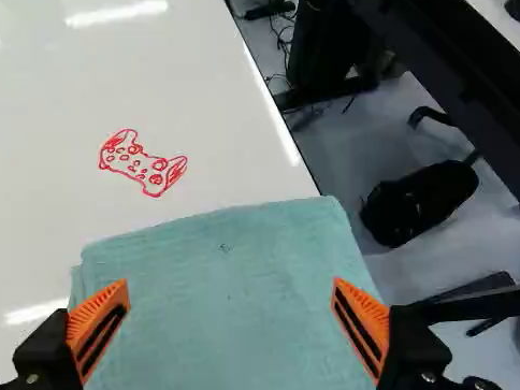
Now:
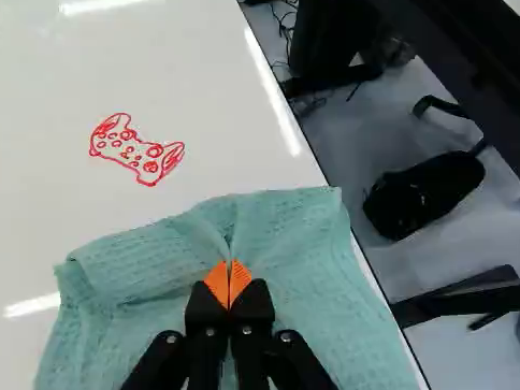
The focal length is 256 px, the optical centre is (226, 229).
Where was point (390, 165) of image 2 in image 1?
[386, 175]
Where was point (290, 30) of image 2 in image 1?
[288, 44]
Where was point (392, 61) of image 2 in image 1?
[387, 73]
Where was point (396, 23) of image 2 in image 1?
[389, 40]
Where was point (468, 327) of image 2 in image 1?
[466, 333]
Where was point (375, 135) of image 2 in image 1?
[371, 145]
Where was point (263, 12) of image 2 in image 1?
[262, 26]
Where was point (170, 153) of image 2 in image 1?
[174, 166]
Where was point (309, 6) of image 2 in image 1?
[306, 23]
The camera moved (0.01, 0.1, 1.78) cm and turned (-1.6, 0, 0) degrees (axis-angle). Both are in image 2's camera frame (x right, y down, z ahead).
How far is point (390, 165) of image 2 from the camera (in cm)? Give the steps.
Match in image 1: (386, 175)
Lens distortion: small
Corrected for the turn = (386, 175) rotated by (1.6, 0, 0) degrees = (387, 167)
Parallax in x = 387 − 390 = -3 px, too small to triangulate
Estimated depth ≈ 115.0 cm
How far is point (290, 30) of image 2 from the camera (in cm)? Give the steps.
Match in image 1: (288, 44)
Lens distortion: small
Corrected for the turn = (288, 44) rotated by (1.6, 0, 0) degrees = (289, 33)
Parallax in y = 33 − 30 = 3 px, too small to triangulate
Estimated depth ≈ 144.1 cm
